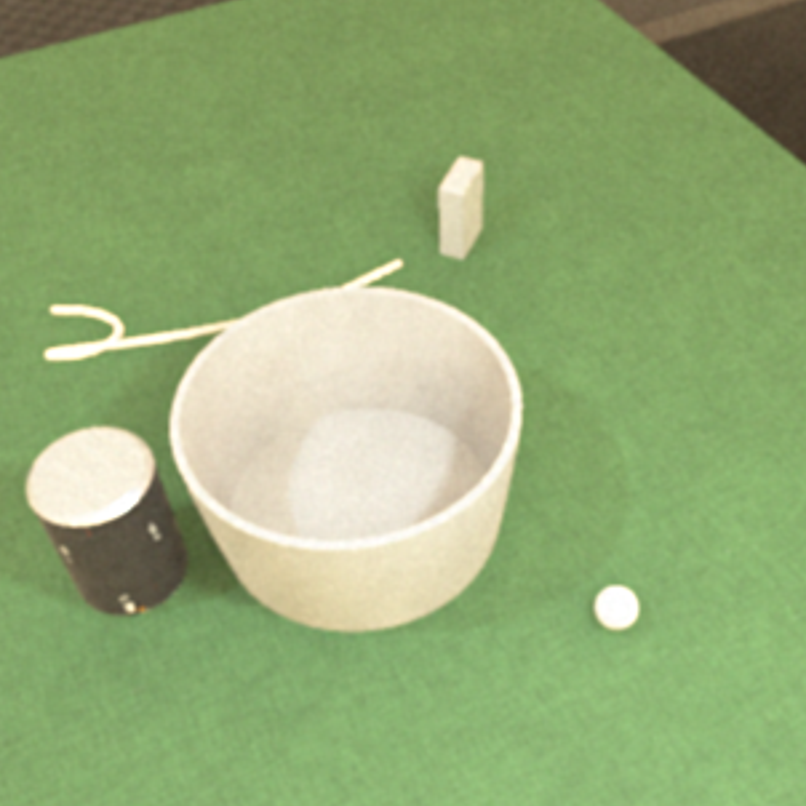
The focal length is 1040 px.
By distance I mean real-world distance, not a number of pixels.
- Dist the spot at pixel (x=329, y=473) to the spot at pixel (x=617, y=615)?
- around 234 mm
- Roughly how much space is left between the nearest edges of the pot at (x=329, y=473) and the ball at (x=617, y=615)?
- around 79 mm
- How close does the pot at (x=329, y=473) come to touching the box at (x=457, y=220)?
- around 171 mm
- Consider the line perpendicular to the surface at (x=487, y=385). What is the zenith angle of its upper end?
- around 85 degrees
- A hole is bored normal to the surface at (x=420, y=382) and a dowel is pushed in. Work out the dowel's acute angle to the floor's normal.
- around 83 degrees
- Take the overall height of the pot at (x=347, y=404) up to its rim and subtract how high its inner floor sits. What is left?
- around 108 mm
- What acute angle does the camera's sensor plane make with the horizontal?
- around 42 degrees
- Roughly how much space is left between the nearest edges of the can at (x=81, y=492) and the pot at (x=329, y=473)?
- around 14 mm
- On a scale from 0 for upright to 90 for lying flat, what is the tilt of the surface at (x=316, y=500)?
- around 90 degrees
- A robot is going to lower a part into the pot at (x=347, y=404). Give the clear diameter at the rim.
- around 207 mm
